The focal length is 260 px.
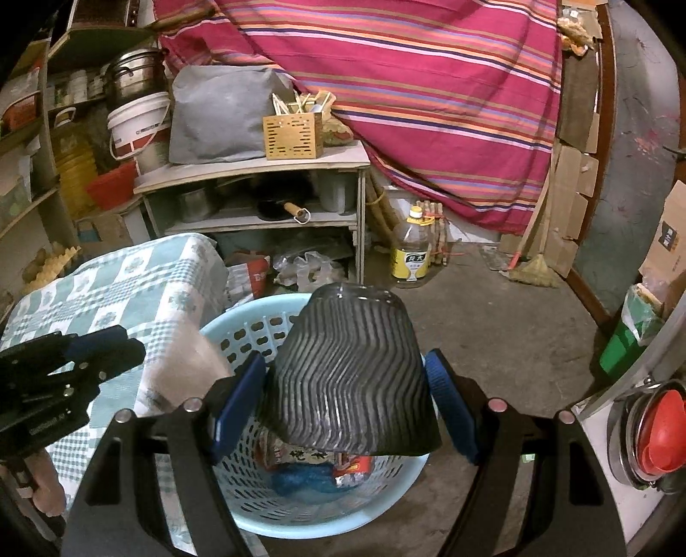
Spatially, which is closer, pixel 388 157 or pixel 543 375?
pixel 543 375

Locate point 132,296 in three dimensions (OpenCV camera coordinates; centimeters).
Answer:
(-34.5, 2.5, 32.8)

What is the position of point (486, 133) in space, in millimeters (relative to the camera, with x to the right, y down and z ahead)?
(606, -630, 870)

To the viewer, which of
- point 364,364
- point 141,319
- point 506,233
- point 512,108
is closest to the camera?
point 364,364

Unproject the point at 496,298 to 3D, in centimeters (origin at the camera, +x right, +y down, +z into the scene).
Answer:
(68.2, 7.8, 103.7)

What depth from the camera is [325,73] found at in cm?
73.7

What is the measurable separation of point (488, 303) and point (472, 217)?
1.433 feet

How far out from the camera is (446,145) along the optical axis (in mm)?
922

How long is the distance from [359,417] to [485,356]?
2.988 ft

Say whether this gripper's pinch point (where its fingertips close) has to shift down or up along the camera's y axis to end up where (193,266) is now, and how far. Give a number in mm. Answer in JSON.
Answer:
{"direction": "up", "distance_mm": 61}

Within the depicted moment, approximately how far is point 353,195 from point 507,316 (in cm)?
79.8

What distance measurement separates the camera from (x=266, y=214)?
803 millimetres

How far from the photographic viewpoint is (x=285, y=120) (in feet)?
1.97

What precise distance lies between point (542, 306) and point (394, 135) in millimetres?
1014

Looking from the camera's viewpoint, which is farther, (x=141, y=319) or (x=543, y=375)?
(x=543, y=375)

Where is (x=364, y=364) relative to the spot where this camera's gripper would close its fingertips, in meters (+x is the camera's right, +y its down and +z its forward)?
(0.007, -0.003, -0.028)

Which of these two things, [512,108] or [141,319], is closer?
[141,319]

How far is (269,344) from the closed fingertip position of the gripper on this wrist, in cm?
21.6

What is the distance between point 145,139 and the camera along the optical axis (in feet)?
2.27

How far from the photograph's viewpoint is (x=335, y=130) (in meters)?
0.76

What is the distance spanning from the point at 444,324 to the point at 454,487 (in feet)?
1.94

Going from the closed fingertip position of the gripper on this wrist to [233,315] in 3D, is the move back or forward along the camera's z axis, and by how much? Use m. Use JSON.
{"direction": "forward", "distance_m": 0.143}

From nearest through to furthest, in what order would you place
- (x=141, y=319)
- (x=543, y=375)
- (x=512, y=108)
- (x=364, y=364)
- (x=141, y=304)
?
(x=364, y=364)
(x=141, y=319)
(x=141, y=304)
(x=543, y=375)
(x=512, y=108)

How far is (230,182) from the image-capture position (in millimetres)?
830

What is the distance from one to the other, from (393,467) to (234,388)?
0.639ft

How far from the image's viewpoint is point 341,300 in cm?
12.1

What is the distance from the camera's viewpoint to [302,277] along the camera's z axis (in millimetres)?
972
